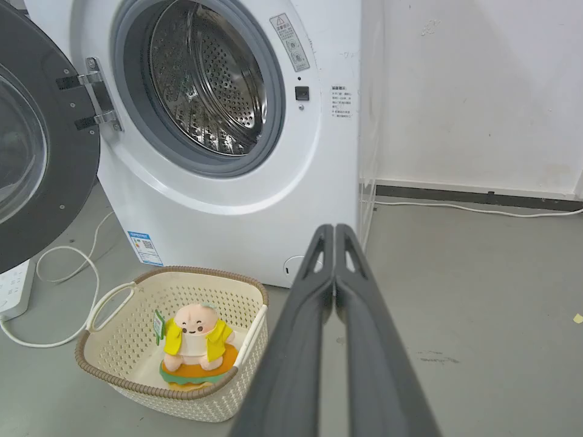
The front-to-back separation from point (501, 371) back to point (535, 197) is 365 mm.
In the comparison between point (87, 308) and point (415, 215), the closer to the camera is point (87, 308).
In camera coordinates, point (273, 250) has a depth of 670 mm.
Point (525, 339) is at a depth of 565 mm.
